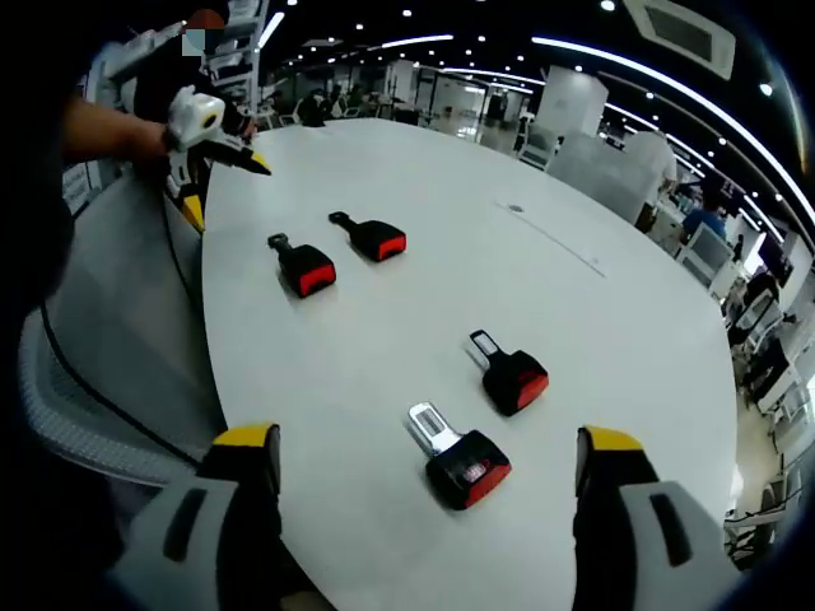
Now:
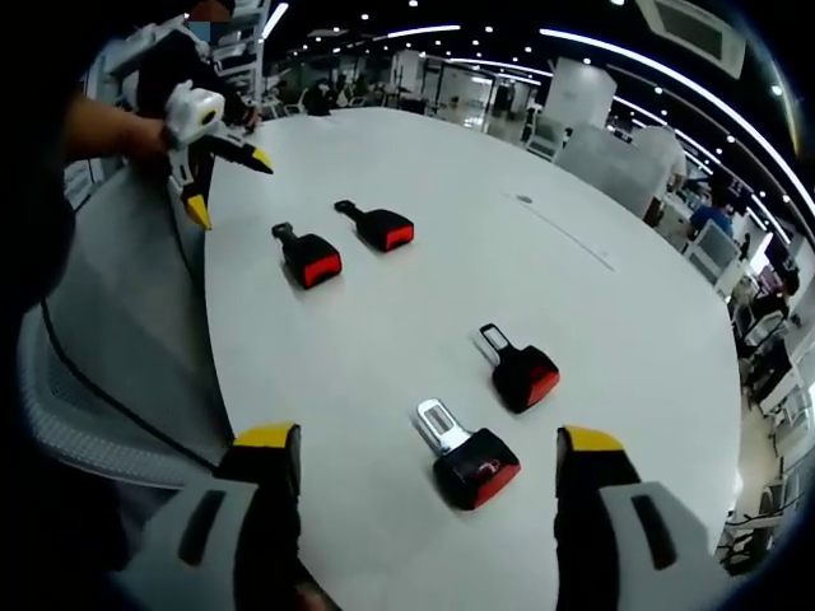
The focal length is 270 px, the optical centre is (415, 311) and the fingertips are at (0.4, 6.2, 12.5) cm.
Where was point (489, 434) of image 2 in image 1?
[479, 436]
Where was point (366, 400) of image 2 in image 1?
[359, 404]
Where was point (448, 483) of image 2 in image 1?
[441, 484]
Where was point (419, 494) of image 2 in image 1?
[412, 496]
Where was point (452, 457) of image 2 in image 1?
[443, 458]
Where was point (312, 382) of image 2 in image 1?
[306, 387]
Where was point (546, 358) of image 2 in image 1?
[535, 362]
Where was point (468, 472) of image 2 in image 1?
[460, 473]
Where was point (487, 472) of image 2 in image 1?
[477, 473]
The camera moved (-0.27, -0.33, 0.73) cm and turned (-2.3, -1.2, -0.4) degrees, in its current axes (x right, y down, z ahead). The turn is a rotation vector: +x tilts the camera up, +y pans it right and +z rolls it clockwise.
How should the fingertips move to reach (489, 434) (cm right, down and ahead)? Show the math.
Same point in image 1: (479, 436)
Lens distortion: small
Corrected for the turn = (479, 436) rotated by (2.3, 1.2, 0.4) degrees = (483, 424)
Disparity in y = 424 − 434 = -10 px
Pixels from centre = 424 − 311 = 113 px
Depth = (focal length × move down − pixels from centre × move ahead) / disparity = (270 × (-0.33) − 113 × 0.73) / (-10) = (-89.1 − 82.49) / (-10) = -171.59 / (-10) = 17.2 cm
Right of the camera ≈ 5.2 cm
Down from the camera ≈ 8.7 cm
Offset = (right, down, depth) − fingertips = (5.2, 8.7, 17.2) − (0.4, 6.2, 12.5) = (4.8, 2.5, 4.7) cm
Between the fingers? no
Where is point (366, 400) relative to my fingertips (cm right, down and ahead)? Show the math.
Same point in image 1: (359, 404)
Lens distortion: small
Corrected for the turn = (359, 404) rotated by (2.3, 1.2, 0.4) degrees = (365, 391)
Disparity in y = 391 − 400 = -9 px, too small to triangulate
Estimated depth ≈ 20.2 cm
Right of the camera ≈ -3.9 cm
Down from the camera ≈ 7.0 cm
Offset = (right, down, depth) − fingertips = (-3.9, 7.0, 20.2) − (0.4, 6.2, 12.5) = (-4.3, 0.8, 7.7) cm
Between the fingers? no
